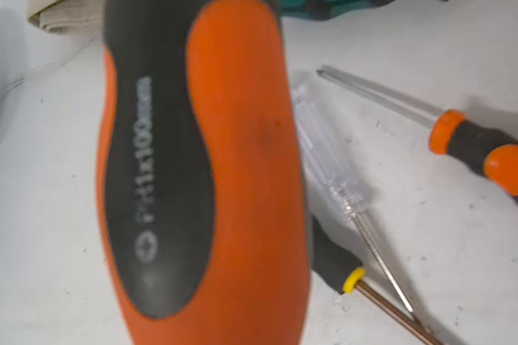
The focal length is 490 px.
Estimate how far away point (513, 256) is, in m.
0.20
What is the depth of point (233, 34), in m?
0.07
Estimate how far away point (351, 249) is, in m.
0.25
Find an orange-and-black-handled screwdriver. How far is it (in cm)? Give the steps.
Pixel: (205, 236)
Opposite edges: (123, 312), (307, 294)
Size in the image = sqrt((307 - 123)**2 + (312 - 294)**2) = 185 px
Real size ~ 2.6 cm
Distance from the camera = focal length * real size / size in the image = 490 * 2.6 / 185 = 6.9 cm
